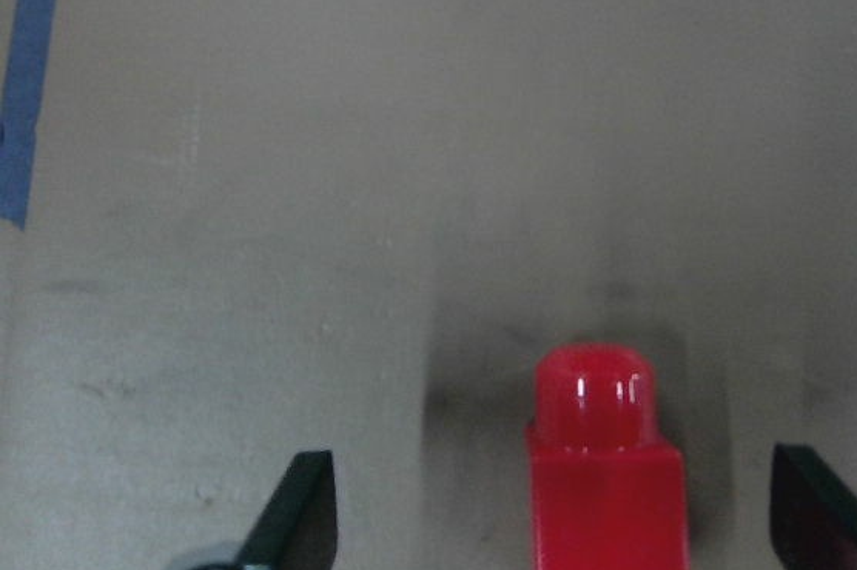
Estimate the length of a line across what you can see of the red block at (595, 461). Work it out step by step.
Actual size ~ 3.1 cm
Edges: (532, 465), (679, 457)
Apparent size = sqrt((679 - 532)**2 + (465 - 457)**2) = 147 px
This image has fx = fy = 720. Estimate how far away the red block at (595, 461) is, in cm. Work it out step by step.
Distance = focal length * actual size / apparent size = 720 * 3.1 / 147 = 15.2 cm
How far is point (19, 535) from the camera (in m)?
0.174
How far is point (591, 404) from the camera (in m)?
0.154
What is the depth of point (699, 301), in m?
0.182
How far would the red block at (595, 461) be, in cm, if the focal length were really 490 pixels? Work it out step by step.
Distance = focal length * actual size / apparent size = 490 * 3.1 / 147 = 10.3 cm
